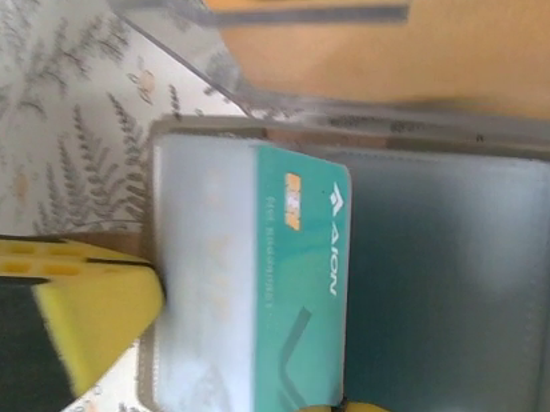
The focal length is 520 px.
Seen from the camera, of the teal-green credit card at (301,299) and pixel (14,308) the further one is pixel (14,308).
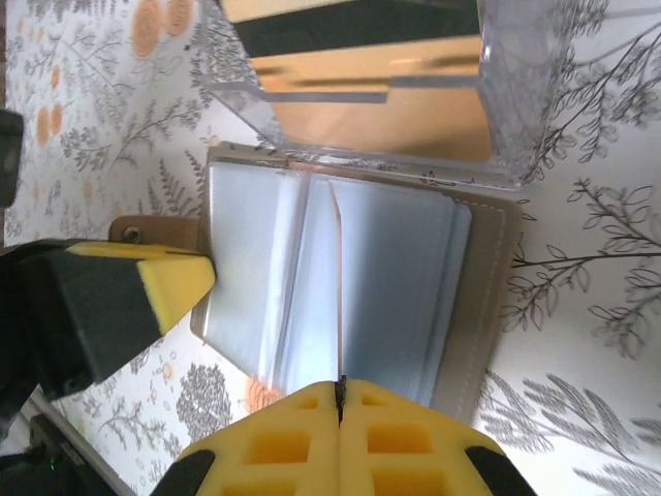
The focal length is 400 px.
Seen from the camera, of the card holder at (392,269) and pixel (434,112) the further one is the card holder at (392,269).
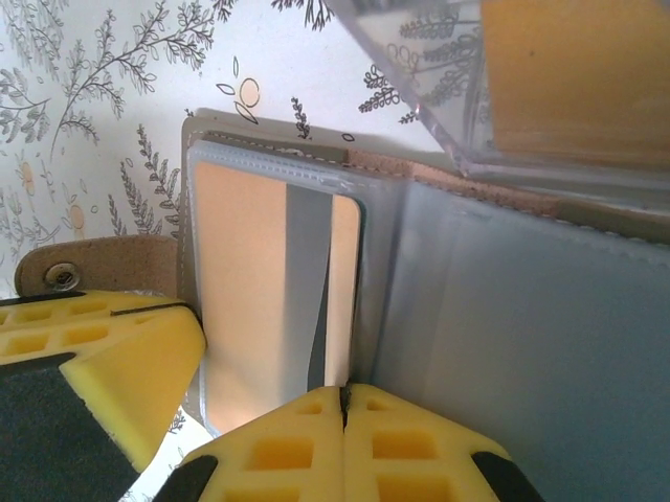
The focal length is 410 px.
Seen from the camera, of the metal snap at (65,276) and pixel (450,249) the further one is the metal snap at (65,276).
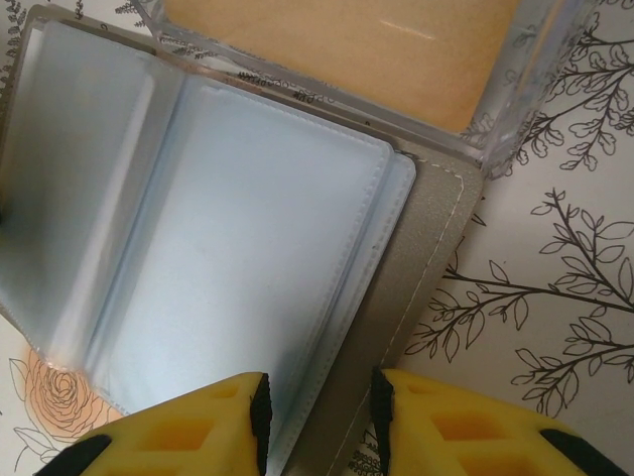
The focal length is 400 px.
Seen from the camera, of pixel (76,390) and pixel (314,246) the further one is pixel (76,390).
